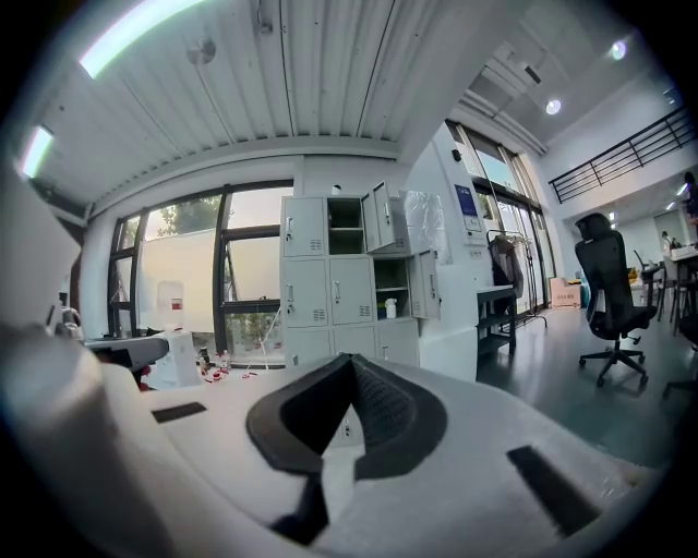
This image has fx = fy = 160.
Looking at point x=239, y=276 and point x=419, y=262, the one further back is point x=239, y=276.
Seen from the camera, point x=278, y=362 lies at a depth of 156 cm.
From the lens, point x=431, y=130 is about 122 cm away.
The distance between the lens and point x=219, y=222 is 161 cm.
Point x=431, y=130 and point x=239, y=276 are 257 cm apart.
